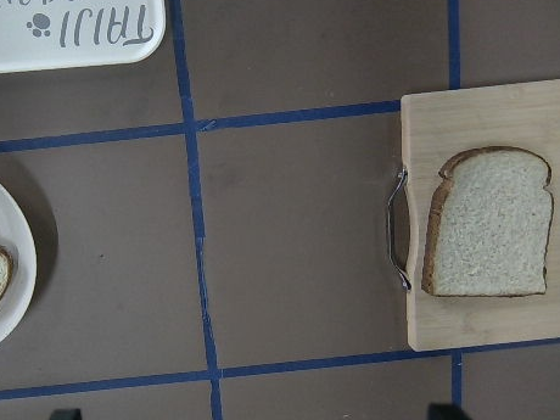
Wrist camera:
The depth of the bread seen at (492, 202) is 19 inches.
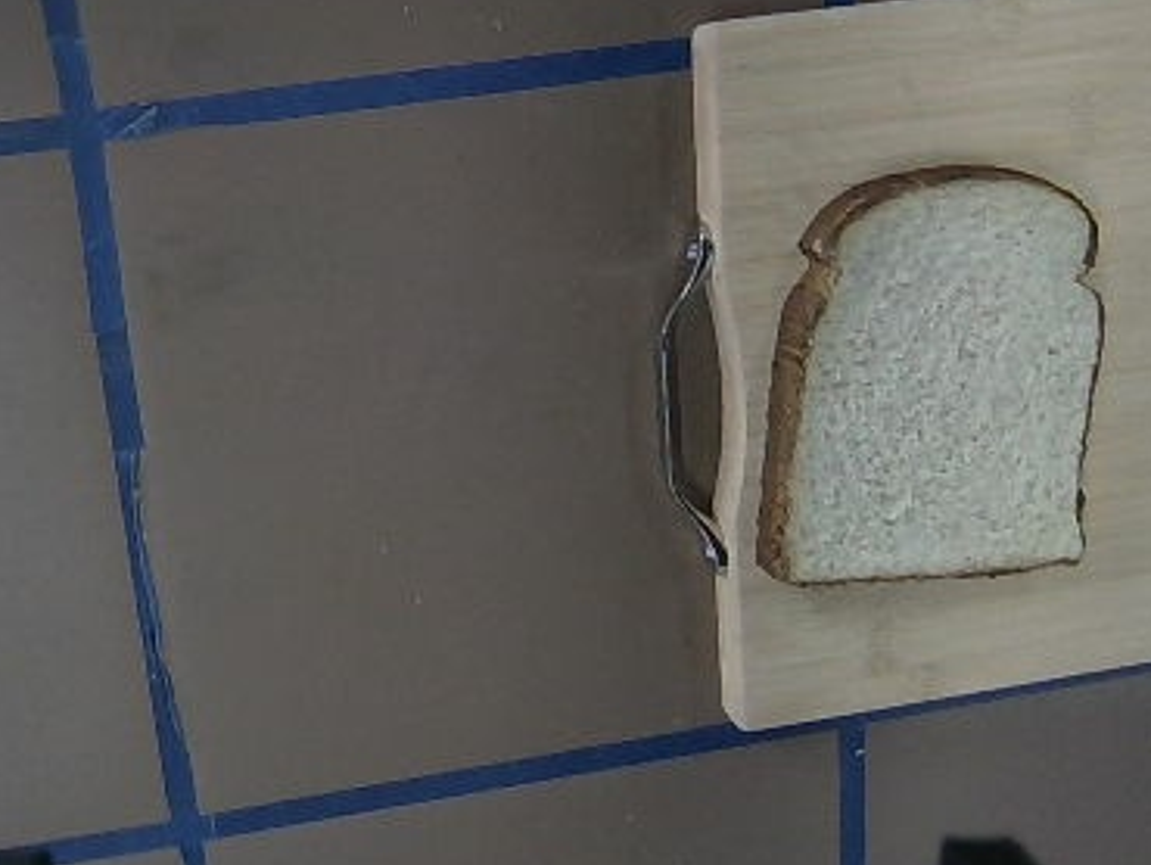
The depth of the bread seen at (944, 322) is 18 inches.
